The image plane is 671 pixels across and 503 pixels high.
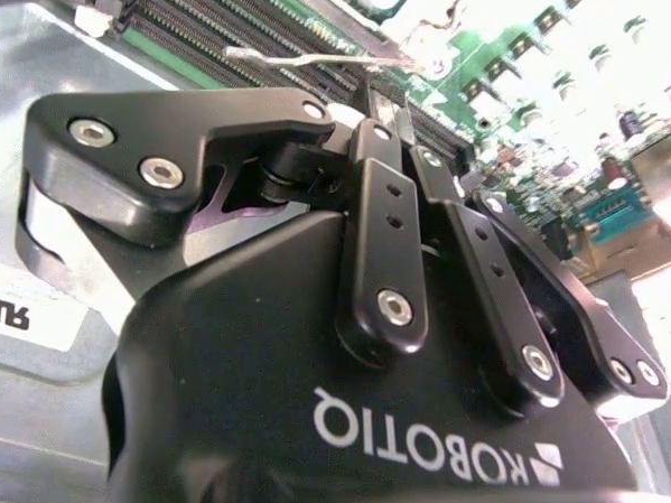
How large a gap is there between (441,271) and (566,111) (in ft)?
0.401

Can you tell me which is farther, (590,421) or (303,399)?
(590,421)

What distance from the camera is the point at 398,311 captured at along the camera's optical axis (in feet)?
0.242

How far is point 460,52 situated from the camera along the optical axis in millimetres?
161

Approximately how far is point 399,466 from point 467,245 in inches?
2.09

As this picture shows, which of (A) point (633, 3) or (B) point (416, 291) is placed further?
(A) point (633, 3)

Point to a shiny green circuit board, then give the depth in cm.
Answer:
(551, 150), 19.7 cm

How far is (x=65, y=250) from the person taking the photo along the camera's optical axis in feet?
0.257

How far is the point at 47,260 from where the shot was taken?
8.4 centimetres

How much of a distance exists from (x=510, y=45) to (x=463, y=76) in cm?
1.9

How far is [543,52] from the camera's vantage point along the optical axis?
6.34 inches

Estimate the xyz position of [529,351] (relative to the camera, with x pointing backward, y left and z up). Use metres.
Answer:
(-0.081, -0.035, -0.018)

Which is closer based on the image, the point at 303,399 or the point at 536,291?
the point at 303,399

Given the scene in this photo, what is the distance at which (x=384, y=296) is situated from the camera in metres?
0.075

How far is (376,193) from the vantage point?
0.098 metres

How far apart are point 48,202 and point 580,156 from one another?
20.4 centimetres

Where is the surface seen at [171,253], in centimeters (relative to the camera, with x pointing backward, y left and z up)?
(-7.9, 2.9, 0.0)

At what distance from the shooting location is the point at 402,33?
0.513 ft
